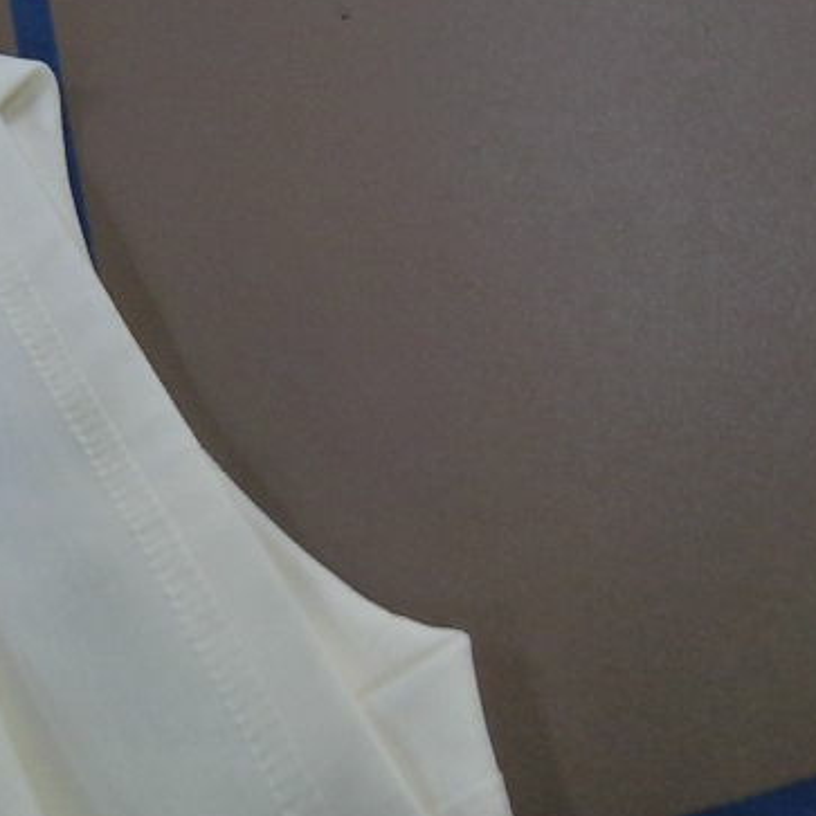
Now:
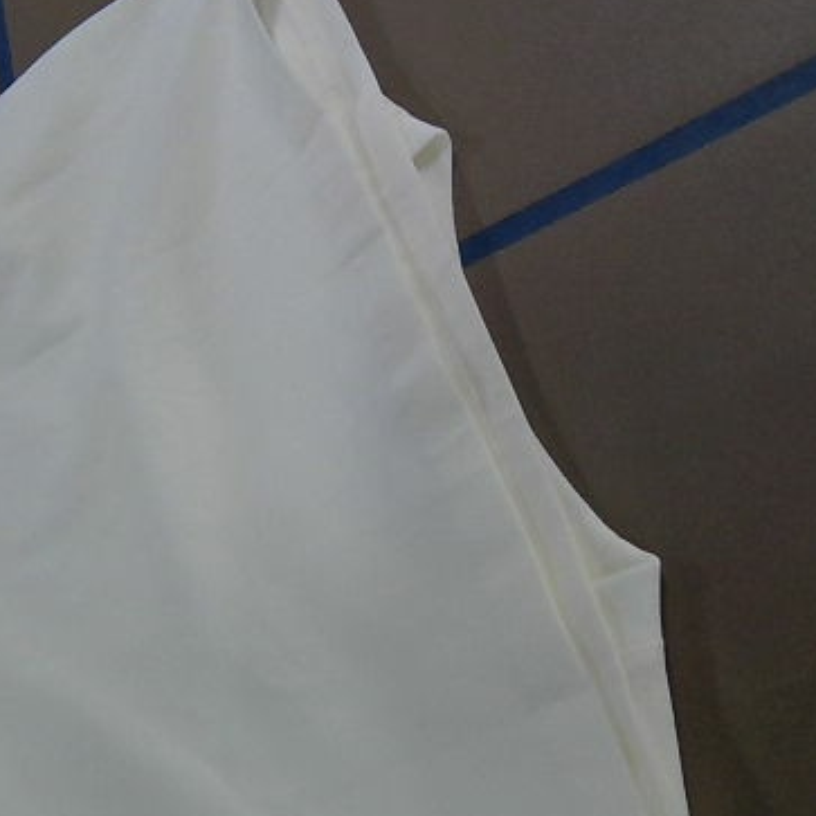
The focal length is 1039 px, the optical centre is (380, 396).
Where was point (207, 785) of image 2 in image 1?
out of view
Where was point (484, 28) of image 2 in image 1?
out of view
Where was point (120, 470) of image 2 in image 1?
out of view
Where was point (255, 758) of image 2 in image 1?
out of view
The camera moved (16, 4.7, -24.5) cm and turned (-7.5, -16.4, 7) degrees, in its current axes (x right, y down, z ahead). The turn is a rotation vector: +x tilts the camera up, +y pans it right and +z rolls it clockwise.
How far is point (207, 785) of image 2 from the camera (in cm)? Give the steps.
Same point in image 1: out of view, so can't triangulate
Depth ≈ 34.5 cm
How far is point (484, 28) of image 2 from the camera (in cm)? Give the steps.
Same point in image 1: out of view, so can't triangulate
Depth ≈ 37.1 cm
